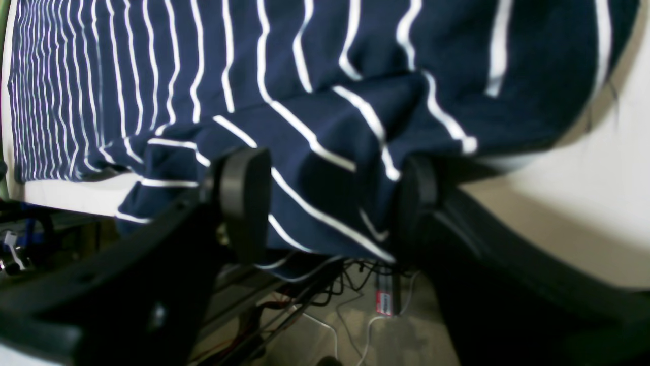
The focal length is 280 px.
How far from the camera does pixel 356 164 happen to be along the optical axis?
9.6cm

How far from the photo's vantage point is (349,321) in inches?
37.30

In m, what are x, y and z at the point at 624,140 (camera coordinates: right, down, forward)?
(0.083, -0.012, 0.076)

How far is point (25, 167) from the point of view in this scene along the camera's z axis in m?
0.373

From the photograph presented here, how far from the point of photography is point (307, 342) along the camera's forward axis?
1.066 metres

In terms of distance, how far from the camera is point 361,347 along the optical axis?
3.057 ft

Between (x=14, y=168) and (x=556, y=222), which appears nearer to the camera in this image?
(x=556, y=222)

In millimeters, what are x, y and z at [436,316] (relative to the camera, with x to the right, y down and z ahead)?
(315, 379, 791)

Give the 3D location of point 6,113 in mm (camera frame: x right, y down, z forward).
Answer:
(-463, -102, 394)

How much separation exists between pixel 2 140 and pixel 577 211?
67.2cm

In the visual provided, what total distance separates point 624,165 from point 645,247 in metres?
0.024

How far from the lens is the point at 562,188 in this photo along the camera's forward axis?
0.278ft

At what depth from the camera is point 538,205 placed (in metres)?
0.086

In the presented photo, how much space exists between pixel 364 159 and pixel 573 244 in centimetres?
7.0

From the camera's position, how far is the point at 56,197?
13.20 inches

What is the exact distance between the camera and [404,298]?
2.735ft

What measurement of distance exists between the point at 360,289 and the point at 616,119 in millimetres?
903

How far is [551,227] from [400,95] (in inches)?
2.49

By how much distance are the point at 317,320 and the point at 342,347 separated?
12.5cm
